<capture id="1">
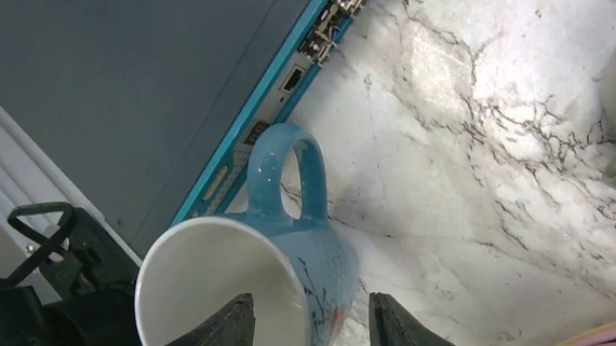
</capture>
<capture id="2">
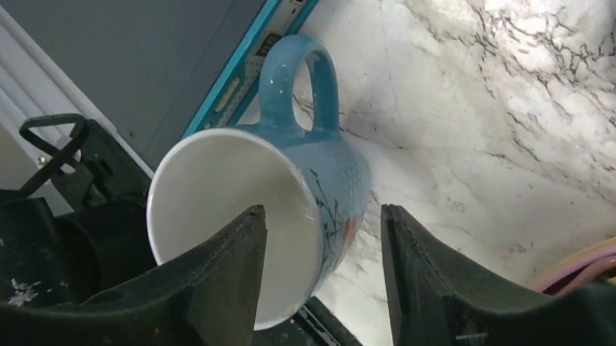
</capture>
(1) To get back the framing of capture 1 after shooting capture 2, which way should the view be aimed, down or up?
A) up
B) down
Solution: A)
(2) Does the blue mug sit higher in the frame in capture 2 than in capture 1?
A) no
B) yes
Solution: B)
